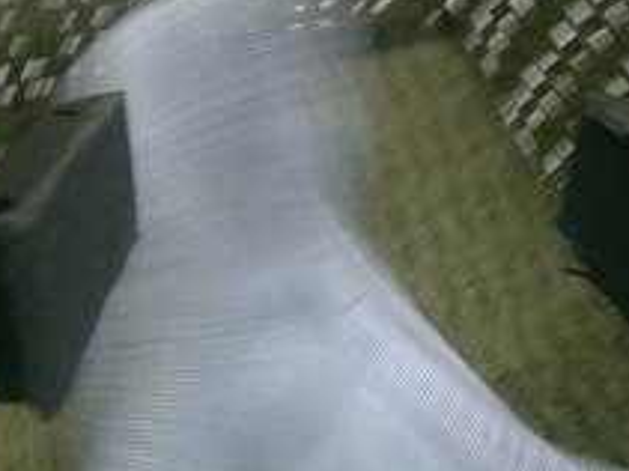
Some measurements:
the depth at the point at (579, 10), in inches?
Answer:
The point at (579, 10) sits 7.7 in from the camera.
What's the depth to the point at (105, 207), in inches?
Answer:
The distance between the camera and the point at (105, 207) comes out to 3.8 in.
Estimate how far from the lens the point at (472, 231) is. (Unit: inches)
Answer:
The camera sees the point at (472, 231) at a depth of 9.1 in.
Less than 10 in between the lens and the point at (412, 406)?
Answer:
Yes
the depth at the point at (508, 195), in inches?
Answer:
Seen from the camera, the point at (508, 195) lies at a depth of 9.4 in.
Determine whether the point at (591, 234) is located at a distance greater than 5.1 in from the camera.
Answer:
No
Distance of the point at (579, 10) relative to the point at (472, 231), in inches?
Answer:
The direct distance between the point at (472, 231) and the point at (579, 10) works out to 3.2 in.
